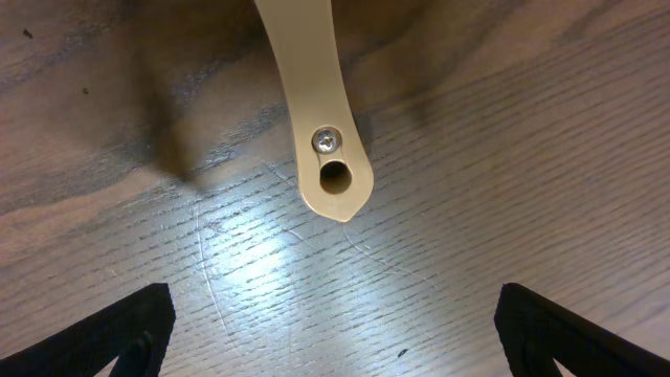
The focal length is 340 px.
Prompt: The beige tool handle at column 336, row 178 within 2.2 centimetres of the fingers' ends?
Response: no

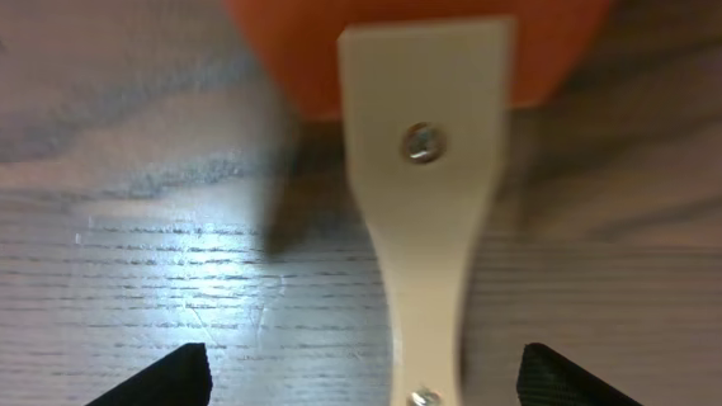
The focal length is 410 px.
Prompt: The beige tool handle at column 423, row 69 within 3 centimetres of the fingers' ends?
Response: no

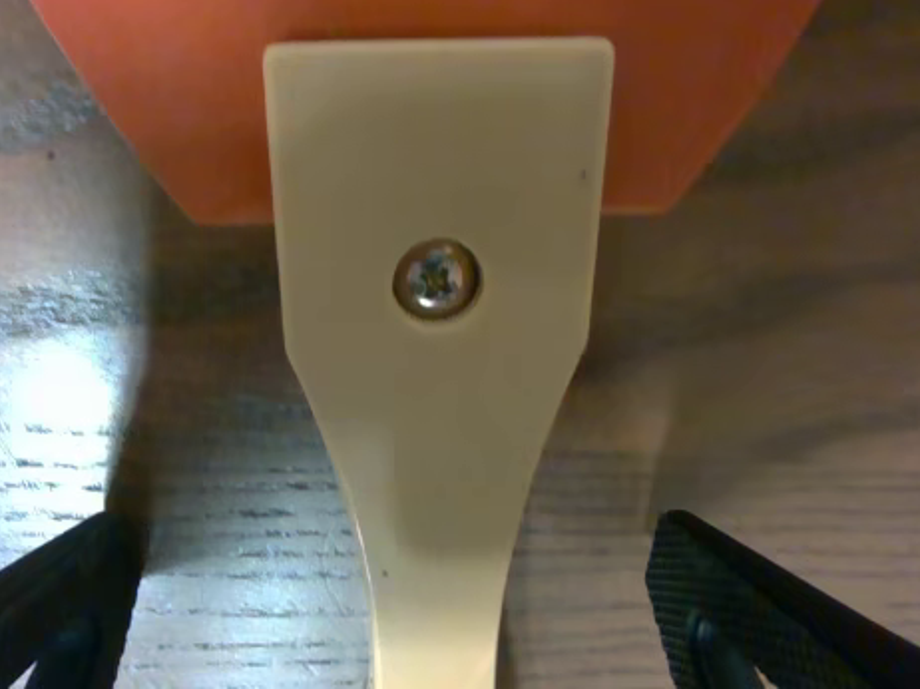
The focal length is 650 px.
Prompt: The beige tool handle at column 441, row 134 within 4 centimetres of the fingers' ends?
Response: no

